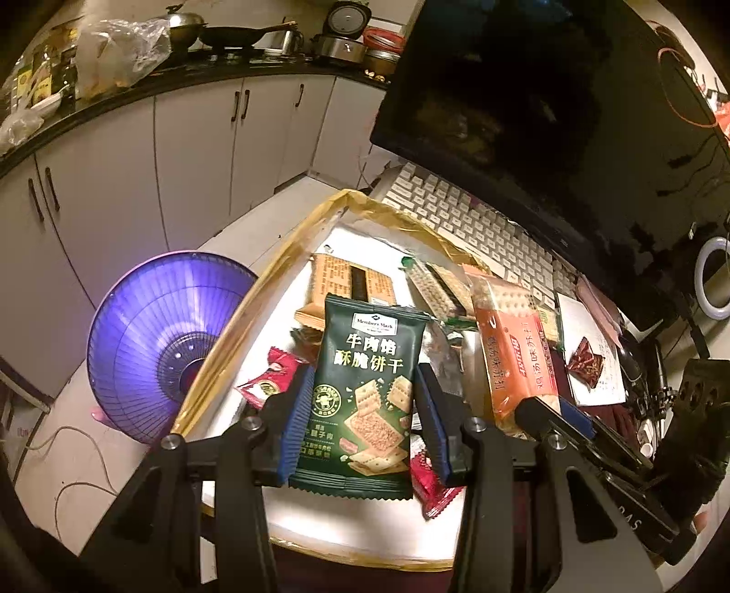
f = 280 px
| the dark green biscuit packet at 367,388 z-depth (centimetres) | 11 |
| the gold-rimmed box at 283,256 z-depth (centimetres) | 18 |
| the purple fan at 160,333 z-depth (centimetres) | 38 |
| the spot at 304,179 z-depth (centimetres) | 165 |
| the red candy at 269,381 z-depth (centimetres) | 14 |
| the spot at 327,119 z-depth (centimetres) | 137 |
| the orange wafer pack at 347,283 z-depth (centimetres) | 21 |
